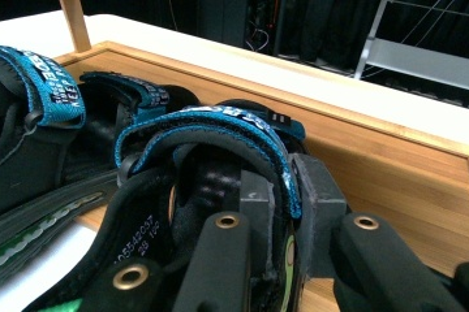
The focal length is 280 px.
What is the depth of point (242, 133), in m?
0.082
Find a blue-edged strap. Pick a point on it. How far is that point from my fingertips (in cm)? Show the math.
Where the fingertips would meet: pixel (273, 177), depth ≈ 11.2 cm
Blue-edged strap: pixel (51, 94), depth ≈ 11.6 cm
Ahead = object depth − fingertip depth = 11.6 − 11.2 = 0.4 cm
Right of the fingertips ≈ -9.1 cm
Down from the fingertips ≈ -3.4 cm
Total distance = √(ahead² + right² + down²) = √(0.4² + (-9.1)² + (-3.4)²) = 9.7 cm
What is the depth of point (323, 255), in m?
0.075
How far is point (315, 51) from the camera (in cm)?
222.6
